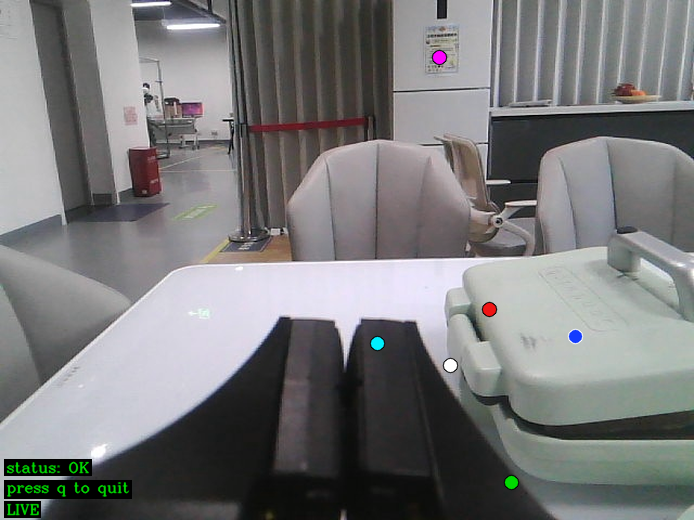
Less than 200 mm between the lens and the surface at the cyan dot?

Yes.

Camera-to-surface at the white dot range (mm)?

525 mm.

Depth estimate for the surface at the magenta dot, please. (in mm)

3191 mm.

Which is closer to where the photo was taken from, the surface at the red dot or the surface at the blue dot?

The surface at the blue dot.

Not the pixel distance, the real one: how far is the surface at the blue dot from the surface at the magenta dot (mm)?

3050 mm.

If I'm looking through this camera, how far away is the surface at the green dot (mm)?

70 mm.

